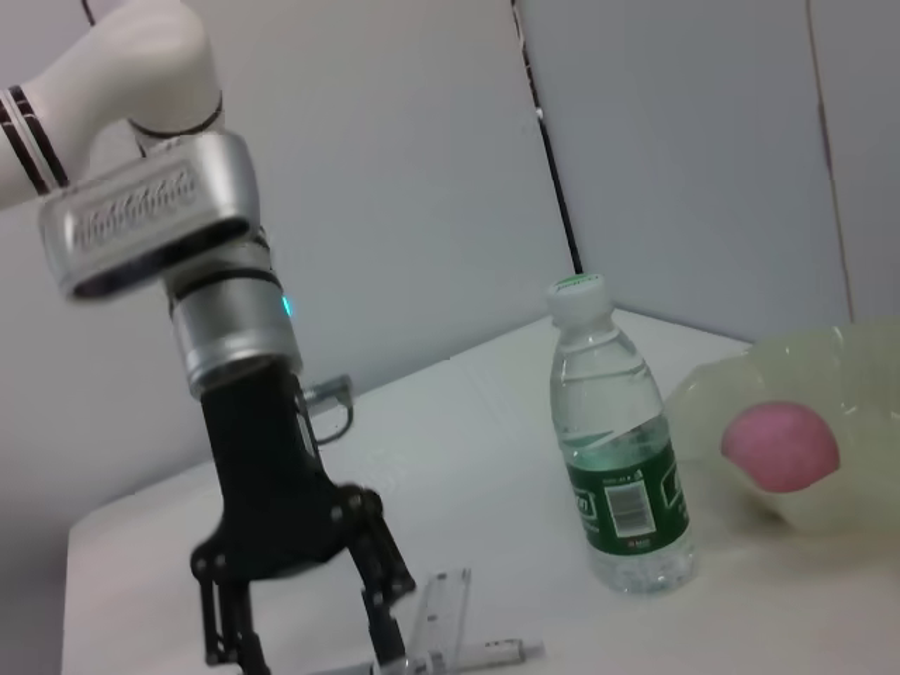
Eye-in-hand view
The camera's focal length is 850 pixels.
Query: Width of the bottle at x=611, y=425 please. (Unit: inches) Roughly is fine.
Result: 2
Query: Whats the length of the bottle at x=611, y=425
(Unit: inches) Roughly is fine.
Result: 7
